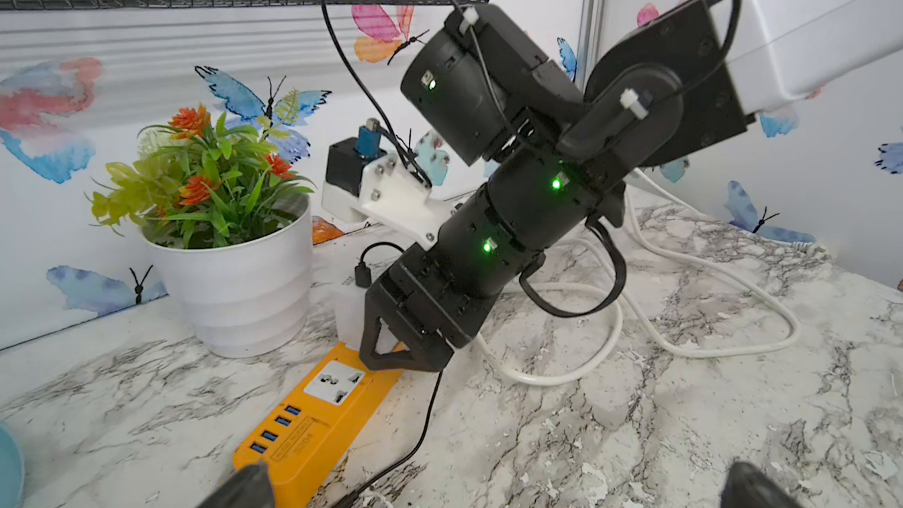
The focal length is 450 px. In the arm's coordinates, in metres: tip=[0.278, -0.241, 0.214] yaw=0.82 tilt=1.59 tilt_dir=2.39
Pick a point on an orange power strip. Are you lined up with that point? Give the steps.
Orange power strip: pixel (313, 429)
Going straight down, the gripper lands: below the image
Error right in the image ≈ -0.109 m
Error up in the image ≈ 0.156 m
Image right, in the arm's axes = (cos(yaw), sin(yaw)) = (cos(0.82), sin(0.82)) = (0.682, 0.731)
Image up, in the arm's axes = (-sin(yaw), cos(yaw)) = (-0.731, 0.682)
Move = error right × image right + error up × image up = -0.109 × (0.682, 0.731) + 0.156 × (-0.731, 0.682) = (-0.188, 0.027) m
Target = tip + move = (0.278, -0.241) + (-0.188, 0.027) = (0.090, -0.214) m
Length of the move = √((-0.188)² + 0.027²) = 0.190 m
Lined up (within 0.02 m)? 0.190 ≥ 0.02, so no
